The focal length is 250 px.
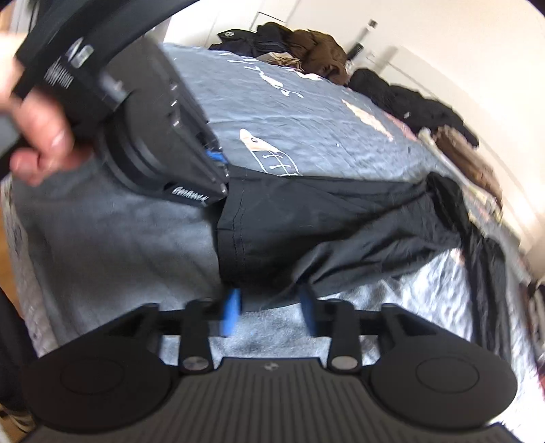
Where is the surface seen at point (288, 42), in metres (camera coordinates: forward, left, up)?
(1.035, -0.096, 0.946)

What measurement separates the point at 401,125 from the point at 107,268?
1338mm

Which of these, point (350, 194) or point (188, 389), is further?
point (350, 194)

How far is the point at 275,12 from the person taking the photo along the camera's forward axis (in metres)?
1.640

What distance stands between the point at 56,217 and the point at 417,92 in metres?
1.626

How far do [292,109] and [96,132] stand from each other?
0.425m

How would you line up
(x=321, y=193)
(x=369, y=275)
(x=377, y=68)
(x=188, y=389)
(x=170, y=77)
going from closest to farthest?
(x=188, y=389) < (x=170, y=77) < (x=369, y=275) < (x=321, y=193) < (x=377, y=68)

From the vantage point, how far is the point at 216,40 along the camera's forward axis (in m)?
1.589

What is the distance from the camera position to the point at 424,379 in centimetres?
4.4

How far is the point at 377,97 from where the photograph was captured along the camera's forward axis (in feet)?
3.854

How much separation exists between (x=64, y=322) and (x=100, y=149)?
3.96 inches

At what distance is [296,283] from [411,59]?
1930 mm

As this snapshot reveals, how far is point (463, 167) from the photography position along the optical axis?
1030 mm

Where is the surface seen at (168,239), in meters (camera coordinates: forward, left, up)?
(0.162, 0.069, -0.008)

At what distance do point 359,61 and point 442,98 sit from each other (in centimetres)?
71.6

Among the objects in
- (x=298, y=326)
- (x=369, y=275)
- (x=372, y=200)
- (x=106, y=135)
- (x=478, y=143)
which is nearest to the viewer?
(x=106, y=135)

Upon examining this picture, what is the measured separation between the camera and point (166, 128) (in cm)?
10.2

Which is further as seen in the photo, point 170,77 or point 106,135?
point 170,77

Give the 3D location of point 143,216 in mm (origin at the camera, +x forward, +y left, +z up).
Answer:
(164, 90, 8)

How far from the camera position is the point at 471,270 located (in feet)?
1.178

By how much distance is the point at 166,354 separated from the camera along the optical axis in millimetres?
107

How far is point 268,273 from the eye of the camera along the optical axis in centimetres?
17.8
